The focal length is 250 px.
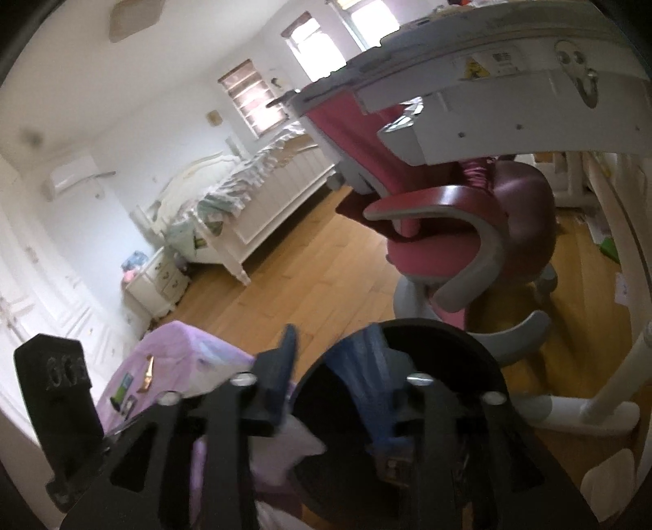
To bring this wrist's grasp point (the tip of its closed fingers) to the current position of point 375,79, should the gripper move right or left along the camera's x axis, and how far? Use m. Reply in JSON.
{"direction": "right", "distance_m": 0.037}

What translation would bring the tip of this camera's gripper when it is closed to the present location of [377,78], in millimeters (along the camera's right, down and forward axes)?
(39, -189, 23)

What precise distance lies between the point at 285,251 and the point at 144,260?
249.2cm

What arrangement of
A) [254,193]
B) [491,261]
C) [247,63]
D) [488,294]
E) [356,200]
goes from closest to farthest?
[491,261] → [356,200] → [488,294] → [254,193] → [247,63]

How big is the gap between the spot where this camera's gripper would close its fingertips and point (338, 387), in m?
0.280

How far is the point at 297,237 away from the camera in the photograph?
212.2 centimetres

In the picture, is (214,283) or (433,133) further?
(214,283)

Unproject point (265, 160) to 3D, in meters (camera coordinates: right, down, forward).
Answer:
(-0.556, -0.995, 2.038)

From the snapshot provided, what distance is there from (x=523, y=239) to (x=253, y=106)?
4.534 meters

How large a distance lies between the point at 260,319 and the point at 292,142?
171.8 centimetres

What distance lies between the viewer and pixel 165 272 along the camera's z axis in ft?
9.108

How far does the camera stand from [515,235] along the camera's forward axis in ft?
1.242

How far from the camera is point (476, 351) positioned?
0.792ft

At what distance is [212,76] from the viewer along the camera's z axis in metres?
3.389

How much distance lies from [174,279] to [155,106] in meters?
3.243

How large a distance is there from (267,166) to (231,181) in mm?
368

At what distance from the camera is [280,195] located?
2188 mm

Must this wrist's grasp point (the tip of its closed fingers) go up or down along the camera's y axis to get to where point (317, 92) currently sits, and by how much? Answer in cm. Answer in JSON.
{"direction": "up", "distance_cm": 16.6}

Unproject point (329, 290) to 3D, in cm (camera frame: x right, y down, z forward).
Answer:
(0.9, 10.1, 135.6)

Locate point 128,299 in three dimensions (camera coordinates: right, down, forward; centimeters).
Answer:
(-270.1, 37.6, 261.1)

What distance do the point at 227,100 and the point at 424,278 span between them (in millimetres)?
5012

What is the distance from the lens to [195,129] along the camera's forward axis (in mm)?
3498

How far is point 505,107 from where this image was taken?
0.531 feet

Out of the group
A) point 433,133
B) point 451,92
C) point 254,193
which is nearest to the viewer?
point 451,92

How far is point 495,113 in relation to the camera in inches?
6.87

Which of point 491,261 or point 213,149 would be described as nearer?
point 491,261

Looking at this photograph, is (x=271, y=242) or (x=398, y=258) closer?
(x=398, y=258)
